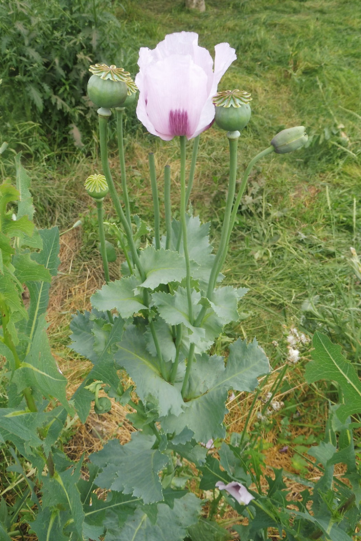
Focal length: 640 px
Guess the length of the pink poppy flower at <179, 84>.
(1) 2.3 in
(2) 11.7 in
(3) 4.0 in
(4) 6.8 in
Answer: (3) 4.0 in
Which one is less deep in the scene, the thick green stem at <225, 221> or the blue-green leaf at <147, 373>?
(1) the thick green stem
(2) the blue-green leaf
Answer: (1) the thick green stem
the green seed pod at <109, 86>, width
(1) 9.1 in
(2) 2.9 in
(3) 1.6 in
(4) 5.1 in
Answer: (3) 1.6 in
What's the real length of the hairy stem at <184, 229>, longest dimension?
(1) 15.0 in
(2) 7.1 in
(3) 1.6 in
(4) 3.4 in
Answer: (2) 7.1 in
